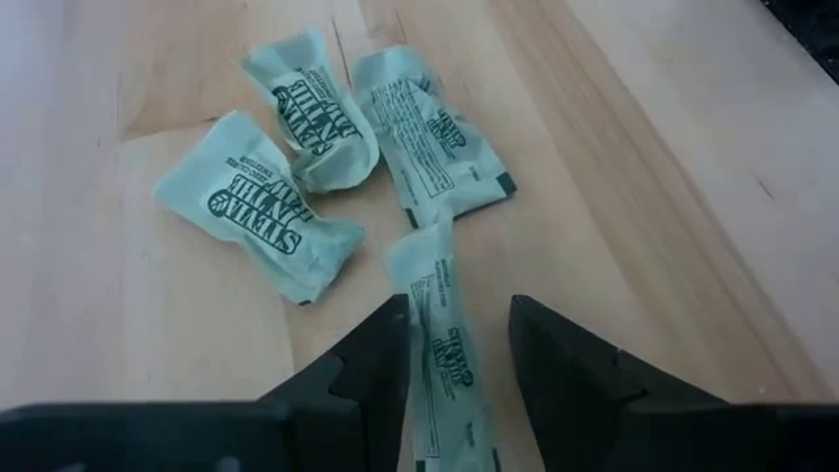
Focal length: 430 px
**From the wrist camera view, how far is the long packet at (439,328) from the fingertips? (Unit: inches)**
0.4 inches

